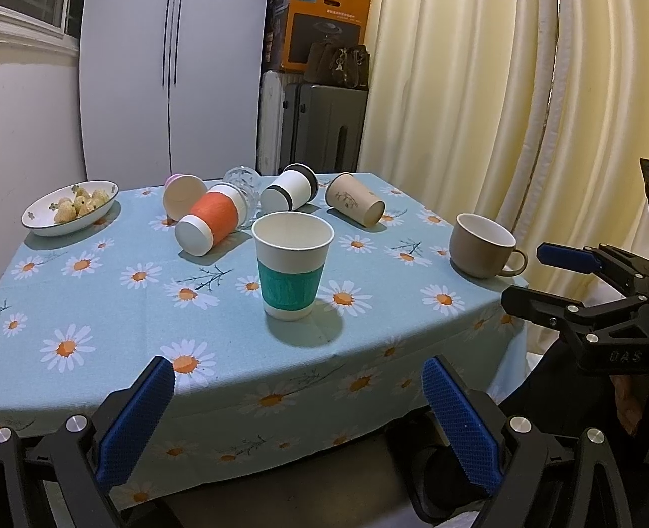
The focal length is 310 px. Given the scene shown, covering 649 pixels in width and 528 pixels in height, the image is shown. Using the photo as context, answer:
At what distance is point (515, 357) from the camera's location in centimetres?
43.6

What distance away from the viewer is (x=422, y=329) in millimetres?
328

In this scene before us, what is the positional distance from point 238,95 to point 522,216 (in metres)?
1.481

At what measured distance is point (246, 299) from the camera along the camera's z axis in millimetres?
328

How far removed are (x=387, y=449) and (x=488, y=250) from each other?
480 mm

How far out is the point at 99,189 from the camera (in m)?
0.461

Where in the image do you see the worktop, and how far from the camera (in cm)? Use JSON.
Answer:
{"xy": [98, 298], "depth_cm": 28.4}

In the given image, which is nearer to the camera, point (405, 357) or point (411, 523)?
point (405, 357)

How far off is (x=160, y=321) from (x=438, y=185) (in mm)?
1184

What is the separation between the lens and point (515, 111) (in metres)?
0.745

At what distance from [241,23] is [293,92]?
0.559 m

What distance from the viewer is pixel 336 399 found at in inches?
12.76

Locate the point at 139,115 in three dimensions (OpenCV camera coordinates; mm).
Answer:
(-946, -789, 1279)

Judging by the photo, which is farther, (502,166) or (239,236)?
(502,166)

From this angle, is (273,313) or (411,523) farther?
(411,523)

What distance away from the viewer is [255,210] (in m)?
0.468

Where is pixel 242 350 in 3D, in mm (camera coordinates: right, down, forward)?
(-73, 78, 266)

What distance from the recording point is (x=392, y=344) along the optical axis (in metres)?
0.309
